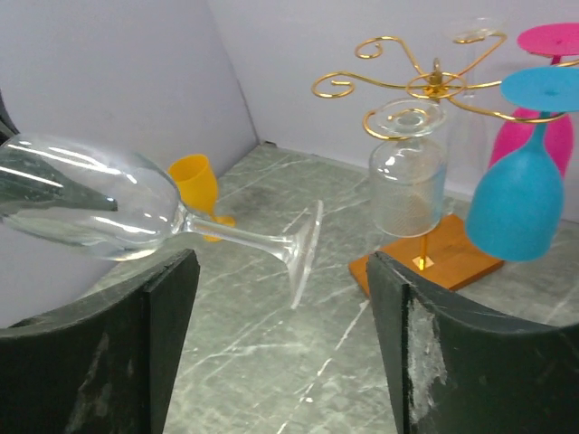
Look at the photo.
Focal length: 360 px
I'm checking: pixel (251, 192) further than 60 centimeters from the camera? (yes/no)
yes
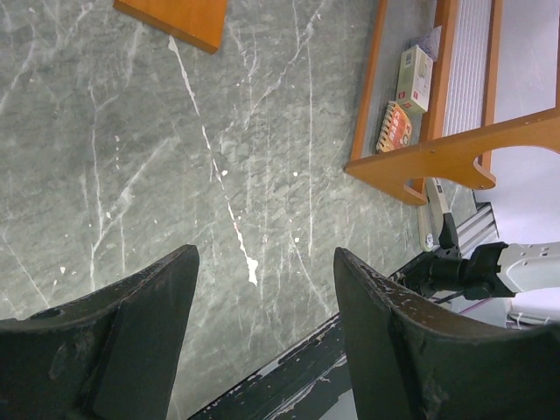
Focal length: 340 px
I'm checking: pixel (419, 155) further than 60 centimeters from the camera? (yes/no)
no
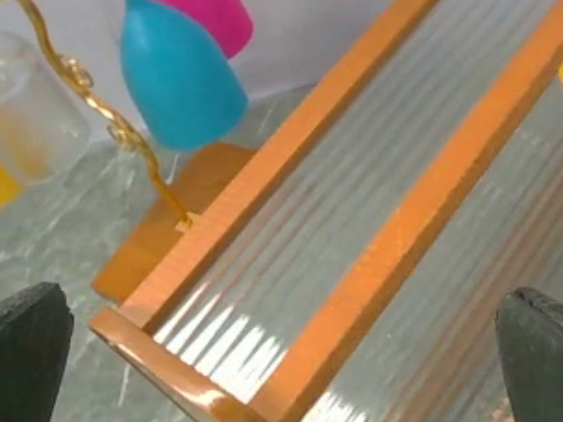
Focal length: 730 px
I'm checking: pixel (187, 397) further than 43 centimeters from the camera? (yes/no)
no
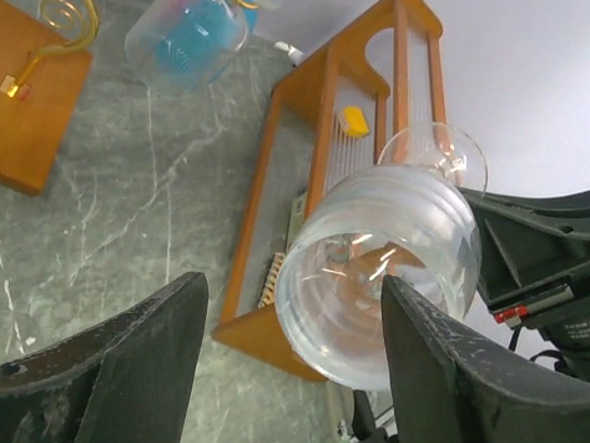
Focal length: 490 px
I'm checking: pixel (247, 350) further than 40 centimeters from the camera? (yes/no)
yes
